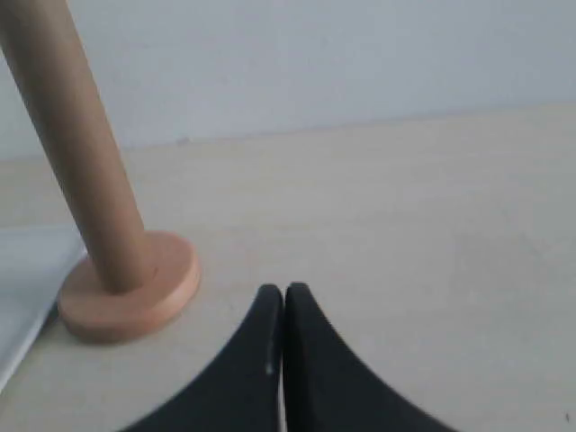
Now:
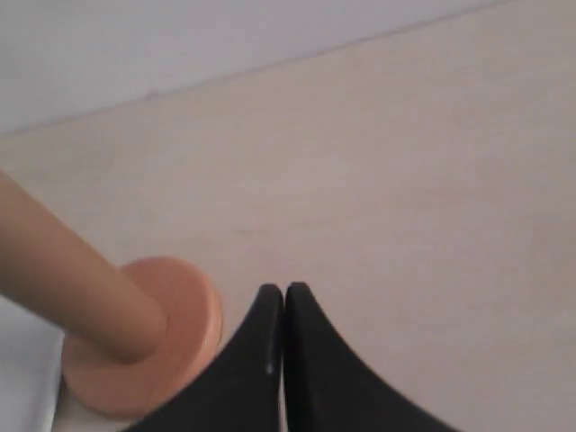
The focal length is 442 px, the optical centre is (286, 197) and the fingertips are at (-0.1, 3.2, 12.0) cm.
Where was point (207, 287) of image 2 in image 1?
[193, 253]
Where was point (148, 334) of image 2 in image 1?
[139, 271]
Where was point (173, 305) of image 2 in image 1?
[162, 262]
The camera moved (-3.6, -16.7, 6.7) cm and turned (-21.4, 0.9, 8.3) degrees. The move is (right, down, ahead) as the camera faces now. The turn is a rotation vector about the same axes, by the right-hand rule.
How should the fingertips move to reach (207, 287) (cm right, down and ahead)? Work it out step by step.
Match in image 1: (193, 253)
Lens distortion: small
With the camera's turn undone = (193, 253) rotated by (21.4, -0.9, -8.3) degrees = (181, 100)
Parallax in y = 100 - 287 = -187 px
Pixels from centre = 100 - 197 = -97 px
Depth = (focal length · move down - pixels from centre · move ahead) / parallax = (442 · (-16.7) - (-97) · 6.7) / (-187) = (-7381.4 - (-649.9)) / (-187) = -6731.5 / (-187) = 36.0 cm
Right of the camera = (x - centre x) · depth / focal length = (207 - 286) · 36.0 / 442 = -6.4 cm
Down from the camera = (y - centre y) · depth / focal length = (287 - 197) · 36.0 / 442 = 7.3 cm
From the fingertips = (right, down, depth) - fingertips = (-6.4, 7.3, 36.0) - (-0.1, 3.2, 12.0) = (-6.3, 4.1, 24.0) cm
If I closed now, would that point be between the fingertips? no
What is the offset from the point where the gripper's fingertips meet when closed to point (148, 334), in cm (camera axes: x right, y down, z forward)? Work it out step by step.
Match in image 1: (139, 271)
Lens distortion: small
With the camera's turn undone = (139, 271) rotated by (21.4, -0.9, -8.3) degrees = (132, 126)
Parallax in y = 126 - 334 = -208 px
Pixels from centre = 126 - 197 = -71 px
Depth = (focal length · move down - pixels from centre · move ahead) / parallax = (442 · (-16.7) - (-71) · 6.7) / (-208) = (-7381.4 - (-475.7)) / (-208) = -6905.7 / (-208) = 33.2 cm
Right of the camera ≈ -10.2 cm
Down from the camera ≈ 10.2 cm
From the fingertips = (right, down, depth) - fingertips = (-10.2, 10.2, 33.2) - (-0.1, 3.2, 12.0) = (-10.1, 7.0, 21.2) cm
If I closed now, would that point be between the fingertips? no
